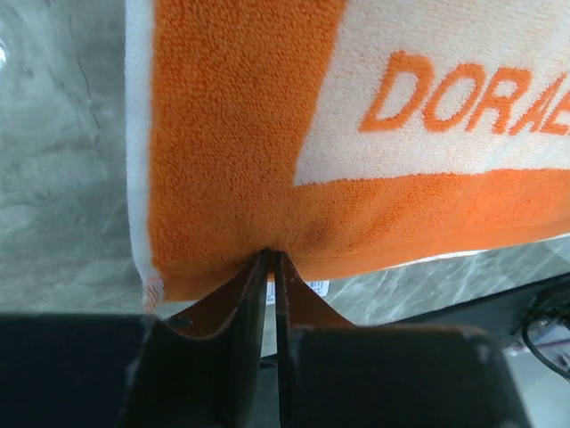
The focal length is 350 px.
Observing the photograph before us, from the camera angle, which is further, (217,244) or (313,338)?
(217,244)

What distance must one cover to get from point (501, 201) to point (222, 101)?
6.58 inches

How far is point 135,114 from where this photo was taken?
0.318ft

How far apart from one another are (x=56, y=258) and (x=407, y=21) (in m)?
0.136

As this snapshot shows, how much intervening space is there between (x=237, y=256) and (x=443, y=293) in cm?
19.2

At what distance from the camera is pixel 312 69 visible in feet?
0.346

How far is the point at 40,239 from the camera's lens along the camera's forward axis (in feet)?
0.360

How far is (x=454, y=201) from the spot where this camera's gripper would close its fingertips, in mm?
98

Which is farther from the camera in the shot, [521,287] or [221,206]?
[521,287]

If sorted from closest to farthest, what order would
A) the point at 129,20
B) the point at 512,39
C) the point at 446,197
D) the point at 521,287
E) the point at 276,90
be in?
1. the point at 129,20
2. the point at 276,90
3. the point at 512,39
4. the point at 446,197
5. the point at 521,287

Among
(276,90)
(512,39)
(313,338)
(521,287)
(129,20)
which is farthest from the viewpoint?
(521,287)

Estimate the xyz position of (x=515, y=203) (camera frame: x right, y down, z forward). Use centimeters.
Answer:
(13.3, -0.7, 19.8)

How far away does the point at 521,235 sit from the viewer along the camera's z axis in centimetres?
22.7

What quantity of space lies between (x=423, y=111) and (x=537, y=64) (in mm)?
54

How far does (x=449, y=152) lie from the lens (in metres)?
0.150

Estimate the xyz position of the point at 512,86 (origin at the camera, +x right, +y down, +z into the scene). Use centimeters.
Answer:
(9.4, -5.3, 14.1)

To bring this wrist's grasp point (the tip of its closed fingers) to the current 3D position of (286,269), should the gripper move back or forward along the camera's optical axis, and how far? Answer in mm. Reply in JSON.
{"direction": "back", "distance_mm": 32}

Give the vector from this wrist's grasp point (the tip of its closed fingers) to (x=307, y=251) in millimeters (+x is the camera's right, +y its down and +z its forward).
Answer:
(16, -2, 3)

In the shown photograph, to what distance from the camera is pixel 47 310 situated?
0.127 metres

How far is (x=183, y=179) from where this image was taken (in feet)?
0.364

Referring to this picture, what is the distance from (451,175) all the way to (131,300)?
5.91 inches

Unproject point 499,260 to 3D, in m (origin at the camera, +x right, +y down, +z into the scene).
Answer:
(0.167, 0.034, 0.268)

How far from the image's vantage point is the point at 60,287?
0.123 metres

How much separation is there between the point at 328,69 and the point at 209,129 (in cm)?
4.1

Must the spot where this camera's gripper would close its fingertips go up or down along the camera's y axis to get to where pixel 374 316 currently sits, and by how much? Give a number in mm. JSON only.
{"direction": "down", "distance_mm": 51}

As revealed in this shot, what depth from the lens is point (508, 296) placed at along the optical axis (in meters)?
0.324

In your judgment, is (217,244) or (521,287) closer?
(217,244)
